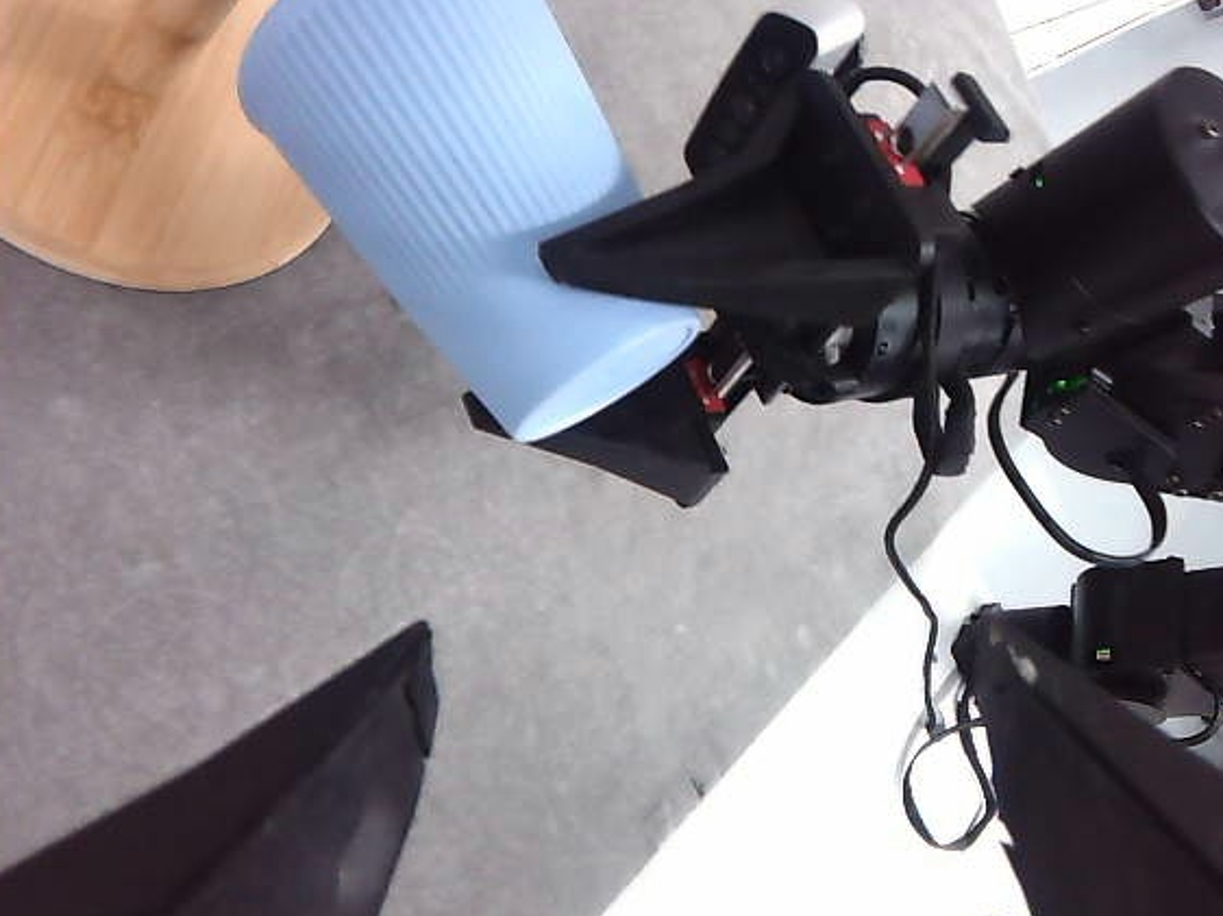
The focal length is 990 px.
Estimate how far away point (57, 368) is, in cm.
31.5
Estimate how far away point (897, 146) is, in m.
0.275
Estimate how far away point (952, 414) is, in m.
0.277
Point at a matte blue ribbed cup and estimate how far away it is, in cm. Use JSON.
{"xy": [410, 77], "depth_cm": 19.4}
